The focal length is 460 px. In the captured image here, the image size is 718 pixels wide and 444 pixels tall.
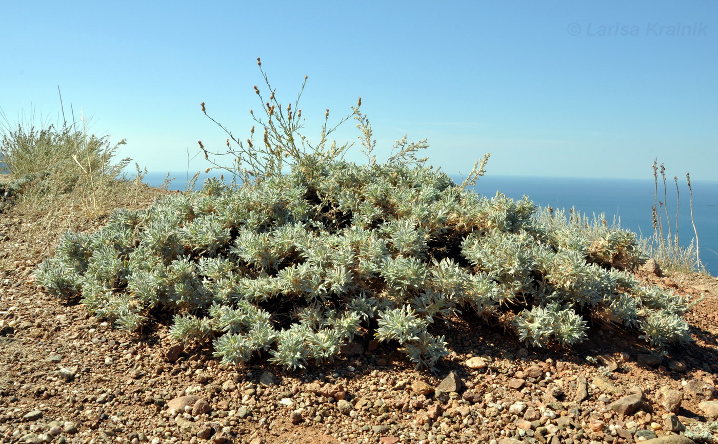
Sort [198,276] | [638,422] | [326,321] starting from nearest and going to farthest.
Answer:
[638,422], [326,321], [198,276]

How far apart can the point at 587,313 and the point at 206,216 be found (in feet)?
10.3

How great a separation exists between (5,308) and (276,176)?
8.22 ft

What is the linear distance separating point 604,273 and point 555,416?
1.19m

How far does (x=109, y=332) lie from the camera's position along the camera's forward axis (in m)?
3.39

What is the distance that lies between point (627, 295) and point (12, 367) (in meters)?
4.21

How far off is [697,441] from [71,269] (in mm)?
4650

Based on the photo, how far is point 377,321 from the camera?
2980 millimetres

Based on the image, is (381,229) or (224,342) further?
(381,229)

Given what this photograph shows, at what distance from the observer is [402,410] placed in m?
2.62

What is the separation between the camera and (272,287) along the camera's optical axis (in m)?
3.12

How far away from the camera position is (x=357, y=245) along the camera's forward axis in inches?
134

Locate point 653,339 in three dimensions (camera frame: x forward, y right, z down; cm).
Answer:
(322, 205, 82)

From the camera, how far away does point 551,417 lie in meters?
2.56

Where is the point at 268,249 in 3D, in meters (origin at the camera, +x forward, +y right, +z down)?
(3.44, -0.67, 0.21)

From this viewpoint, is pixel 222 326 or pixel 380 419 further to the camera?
pixel 222 326

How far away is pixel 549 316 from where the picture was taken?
9.89 feet

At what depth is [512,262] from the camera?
3207 millimetres

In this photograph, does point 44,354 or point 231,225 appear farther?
point 231,225

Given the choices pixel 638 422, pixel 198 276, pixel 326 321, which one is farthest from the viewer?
pixel 198 276

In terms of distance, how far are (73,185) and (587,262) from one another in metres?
7.69

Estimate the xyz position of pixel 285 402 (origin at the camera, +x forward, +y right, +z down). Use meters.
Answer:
(2.66, -0.42, 1.04)

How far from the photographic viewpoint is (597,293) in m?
3.20
